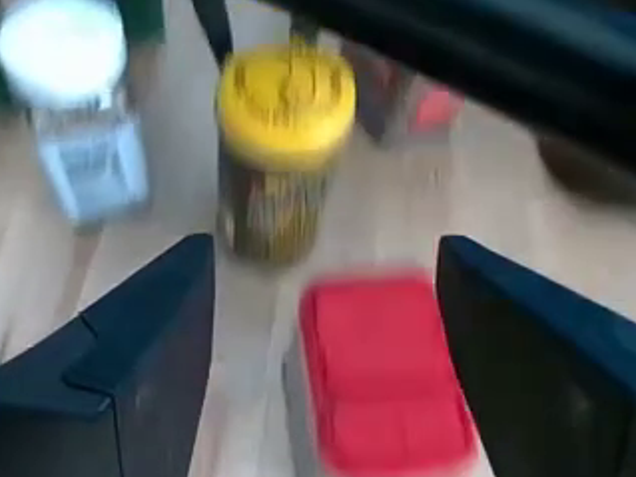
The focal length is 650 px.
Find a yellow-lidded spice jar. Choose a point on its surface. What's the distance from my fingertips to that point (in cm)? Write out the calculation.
Where the fingertips would meet: at (328, 262), depth ≈ 10.9 cm
Yellow-lidded spice jar: at (286, 86), depth ≈ 21.7 cm
Ahead = object depth − fingertip depth = 21.7 − 10.9 = 10.8 cm
Right of the fingertips ≈ -0.4 cm
Down from the fingertips ≈ -4.0 cm
Straight-line distance = √(ahead² + right² + down²) = √(10.8² + (-0.4)² + (-4.0)²) = 11.5 cm
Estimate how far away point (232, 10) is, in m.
0.399
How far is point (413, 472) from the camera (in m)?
0.182
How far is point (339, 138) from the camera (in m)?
0.218
